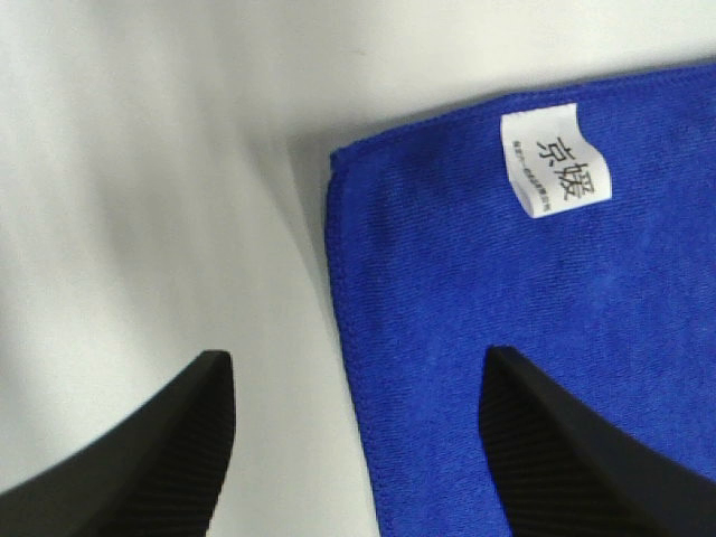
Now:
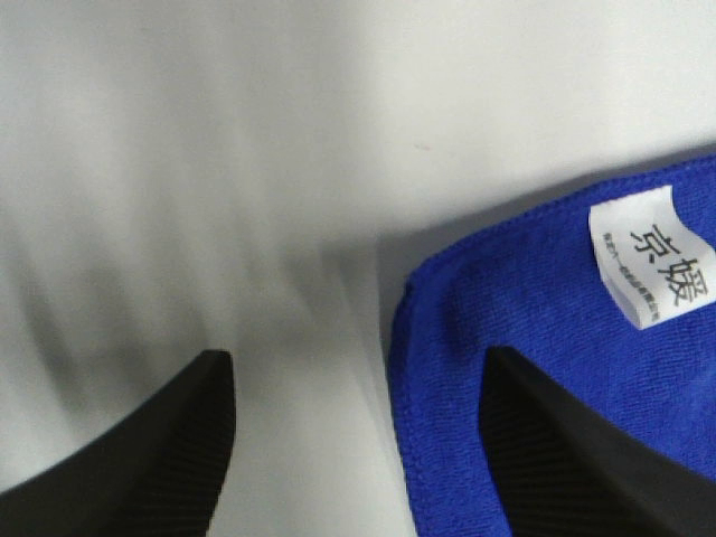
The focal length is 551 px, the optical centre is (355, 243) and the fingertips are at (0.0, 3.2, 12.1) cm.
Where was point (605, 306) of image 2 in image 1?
[516, 208]
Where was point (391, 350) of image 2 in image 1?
[326, 222]
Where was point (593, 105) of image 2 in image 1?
[508, 28]
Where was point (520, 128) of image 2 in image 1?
[444, 42]
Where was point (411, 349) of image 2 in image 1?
[345, 227]
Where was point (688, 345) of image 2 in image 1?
[589, 248]
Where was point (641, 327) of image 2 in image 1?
[534, 215]
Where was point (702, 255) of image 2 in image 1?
[592, 160]
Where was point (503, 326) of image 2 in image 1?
[425, 214]
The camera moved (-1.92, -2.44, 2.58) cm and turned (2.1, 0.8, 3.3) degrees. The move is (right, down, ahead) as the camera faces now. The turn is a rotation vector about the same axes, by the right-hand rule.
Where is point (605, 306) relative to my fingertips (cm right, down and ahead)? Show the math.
In image 1: (516, 208)
Lens distortion: small
Corrected for the turn = (516, 208) rotated by (-2.1, -0.8, -3.3) degrees = (506, 219)
Parallax in x = 506 - 605 = -99 px
Pixels from centre = 506 - 355 = 151 px
Depth = (focal length * move right - pixels from centre * move ahead) / parallax = (551 * (-1.92) - 151 * 2.58) / (-99) = (-1057.92 - 389.58) / (-99) = -1447.5 / (-99) = 14.6 cm
Right of the camera = (x - centre x) * depth / focal length = (605 - 355) * 14.6 / 551 = 6.6 cm
Down from the camera = (y - centre y) * depth / focal length = (306 - 243) * 14.6 / 551 = 1.7 cm
Offset = (right, down, depth) - fingertips = (6.6, 1.7, 14.6) - (0.0, 3.2, 12.1) = (6.6, -1.5, 2.5) cm
Between the fingers? no
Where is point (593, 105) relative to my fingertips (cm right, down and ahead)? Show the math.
In image 1: (508, 28)
Lens distortion: small
Corrected for the turn = (508, 28) rotated by (-2.1, -0.8, -3.3) degrees = (486, 44)
Parallax in x = 486 - 593 = -107 px
Pixels from centre = 486 - 355 = 131 px
Depth = (focal length * move right - pixels from centre * move ahead) / parallax = (551 * (-1.92) - 131 * 2.58) / (-107) = (-1057.92 - 337.98) / (-107) = -1395.9 / (-107) = 13.0 cm
Right of the camera = (x - centre x) * depth / focal length = (593 - 355) * 13.0 / 551 = 5.6 cm
Down from the camera = (y - centre y) * depth / focal length = (105 - 243) * 13.0 / 551 = -3.3 cm
Offset = (right, down, depth) - fingertips = (5.6, -3.3, 13.0) - (0.0, 3.2, 12.1) = (5.6, -6.5, 0.9) cm
Between the fingers? no
